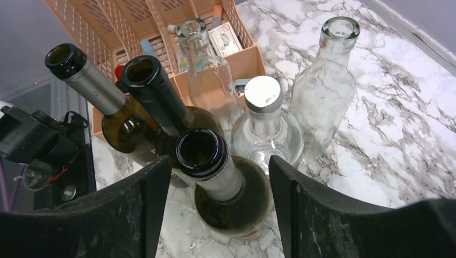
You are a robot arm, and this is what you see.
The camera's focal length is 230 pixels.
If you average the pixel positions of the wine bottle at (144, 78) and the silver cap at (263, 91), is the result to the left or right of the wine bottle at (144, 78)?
right
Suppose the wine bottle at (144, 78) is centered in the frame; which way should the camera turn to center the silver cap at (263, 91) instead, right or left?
right
